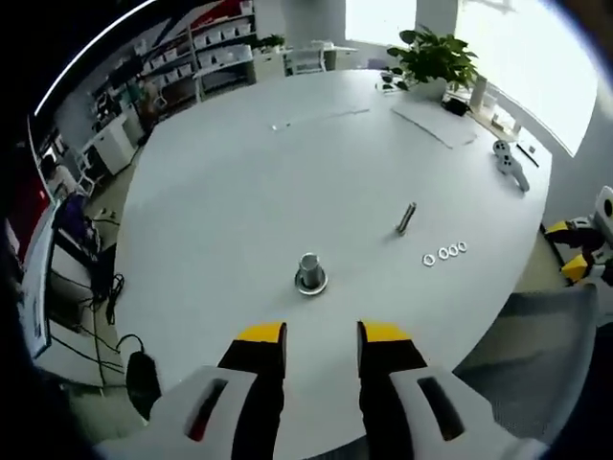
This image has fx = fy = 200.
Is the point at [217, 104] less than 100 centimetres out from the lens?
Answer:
Yes.
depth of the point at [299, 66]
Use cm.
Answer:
~210.8 centimetres.
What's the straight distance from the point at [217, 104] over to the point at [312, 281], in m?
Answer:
~0.827 metres.
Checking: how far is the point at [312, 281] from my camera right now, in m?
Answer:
~0.209 metres.
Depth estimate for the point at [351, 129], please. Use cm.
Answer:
~44.6 centimetres.
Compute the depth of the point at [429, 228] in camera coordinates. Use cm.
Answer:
~28.6 centimetres.
